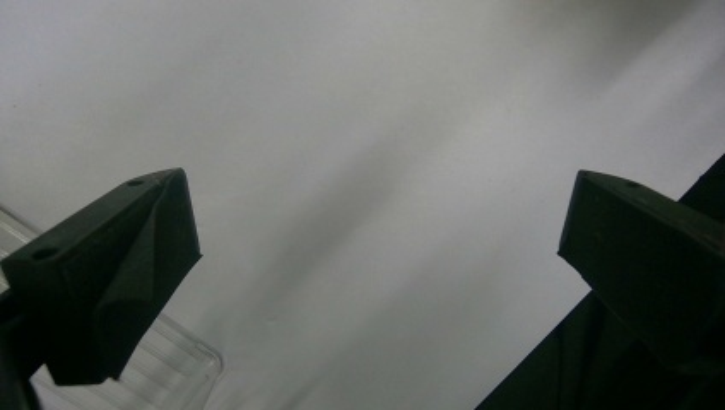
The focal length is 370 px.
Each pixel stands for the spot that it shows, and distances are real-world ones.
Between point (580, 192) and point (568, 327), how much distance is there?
143 millimetres

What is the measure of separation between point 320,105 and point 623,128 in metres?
0.15

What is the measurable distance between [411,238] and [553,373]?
0.11 metres

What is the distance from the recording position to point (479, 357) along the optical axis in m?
0.19

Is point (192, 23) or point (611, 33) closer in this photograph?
point (192, 23)

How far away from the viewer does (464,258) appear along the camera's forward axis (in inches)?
7.27

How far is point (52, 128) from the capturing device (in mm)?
155

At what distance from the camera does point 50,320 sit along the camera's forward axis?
0.180 feet

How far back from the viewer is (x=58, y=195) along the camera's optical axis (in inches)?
6.26

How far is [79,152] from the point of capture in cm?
15.7

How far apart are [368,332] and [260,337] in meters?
0.05

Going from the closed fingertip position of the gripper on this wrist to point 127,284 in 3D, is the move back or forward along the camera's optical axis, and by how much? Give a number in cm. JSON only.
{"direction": "back", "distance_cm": 4.1}

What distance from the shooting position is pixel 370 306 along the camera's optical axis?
0.18 metres

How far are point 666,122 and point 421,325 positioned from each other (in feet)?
0.53

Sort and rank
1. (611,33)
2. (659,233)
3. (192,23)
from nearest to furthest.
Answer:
(659,233) < (192,23) < (611,33)

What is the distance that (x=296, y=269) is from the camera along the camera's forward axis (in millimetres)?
176

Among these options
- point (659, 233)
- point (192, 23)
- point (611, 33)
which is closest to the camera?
point (659, 233)

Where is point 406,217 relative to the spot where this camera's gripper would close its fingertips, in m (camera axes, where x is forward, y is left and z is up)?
(0.071, -0.016, -0.011)

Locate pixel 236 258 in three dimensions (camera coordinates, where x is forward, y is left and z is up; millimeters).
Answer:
(172, 58, -25)

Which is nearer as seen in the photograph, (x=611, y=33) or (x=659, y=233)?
(x=659, y=233)

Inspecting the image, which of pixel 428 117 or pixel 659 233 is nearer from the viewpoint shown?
pixel 659 233

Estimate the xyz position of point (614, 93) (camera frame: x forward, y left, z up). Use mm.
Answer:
(182, -124, 56)

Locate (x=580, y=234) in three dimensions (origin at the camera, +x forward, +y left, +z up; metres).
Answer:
(0.087, -0.051, -0.007)

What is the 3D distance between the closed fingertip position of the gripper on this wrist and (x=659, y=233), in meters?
0.07

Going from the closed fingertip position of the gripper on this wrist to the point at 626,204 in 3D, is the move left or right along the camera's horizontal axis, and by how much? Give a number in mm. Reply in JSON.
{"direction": "right", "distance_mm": 48}

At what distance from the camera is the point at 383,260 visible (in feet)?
0.59

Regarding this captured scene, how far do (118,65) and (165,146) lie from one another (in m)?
0.04
